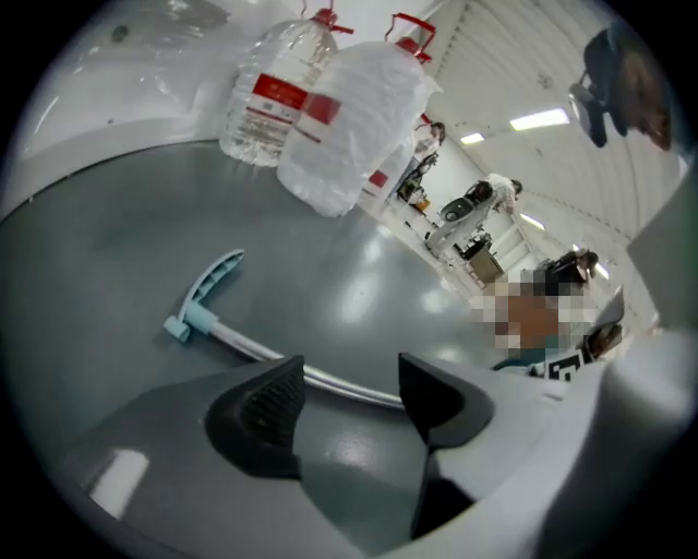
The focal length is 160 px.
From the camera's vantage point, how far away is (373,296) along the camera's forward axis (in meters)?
0.321

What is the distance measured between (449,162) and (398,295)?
19.277 ft

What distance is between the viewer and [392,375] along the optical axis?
22.7 cm

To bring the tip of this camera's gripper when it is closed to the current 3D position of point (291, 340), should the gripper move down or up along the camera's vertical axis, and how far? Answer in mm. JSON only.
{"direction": "down", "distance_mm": 22}

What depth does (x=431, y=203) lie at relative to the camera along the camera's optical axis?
4851mm

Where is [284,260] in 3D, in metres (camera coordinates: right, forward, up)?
(-0.108, 0.250, 0.026)

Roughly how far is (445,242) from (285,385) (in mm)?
2509

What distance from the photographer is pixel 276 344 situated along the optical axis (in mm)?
168

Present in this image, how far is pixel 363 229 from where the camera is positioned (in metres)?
0.496

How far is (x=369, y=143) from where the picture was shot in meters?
0.300

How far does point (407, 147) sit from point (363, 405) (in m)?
0.772

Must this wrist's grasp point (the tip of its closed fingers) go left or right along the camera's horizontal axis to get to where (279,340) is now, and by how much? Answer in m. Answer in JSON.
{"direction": "left", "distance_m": 0.091}

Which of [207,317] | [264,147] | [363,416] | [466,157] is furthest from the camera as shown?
[466,157]

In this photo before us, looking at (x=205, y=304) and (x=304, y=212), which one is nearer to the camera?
(x=205, y=304)

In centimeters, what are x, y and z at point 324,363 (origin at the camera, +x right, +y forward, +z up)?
(-3.3, 18.6, -10.5)

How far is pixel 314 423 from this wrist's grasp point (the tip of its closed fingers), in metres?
0.112

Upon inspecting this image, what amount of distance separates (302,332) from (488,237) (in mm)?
5060

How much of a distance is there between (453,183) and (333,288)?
19.716 ft

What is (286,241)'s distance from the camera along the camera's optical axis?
278 millimetres

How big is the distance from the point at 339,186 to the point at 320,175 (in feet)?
0.170

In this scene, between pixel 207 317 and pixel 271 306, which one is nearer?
pixel 207 317

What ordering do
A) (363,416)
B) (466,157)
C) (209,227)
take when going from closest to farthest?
1. (363,416)
2. (209,227)
3. (466,157)

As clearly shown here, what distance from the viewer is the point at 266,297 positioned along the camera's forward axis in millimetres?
196

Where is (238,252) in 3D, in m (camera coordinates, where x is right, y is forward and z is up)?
(-0.147, 0.188, 0.031)

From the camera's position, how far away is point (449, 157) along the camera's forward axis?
3951 millimetres

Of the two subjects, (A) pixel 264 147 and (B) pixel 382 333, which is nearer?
(B) pixel 382 333

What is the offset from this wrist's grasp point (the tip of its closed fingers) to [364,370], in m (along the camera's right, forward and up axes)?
(0.010, 0.099, -0.076)
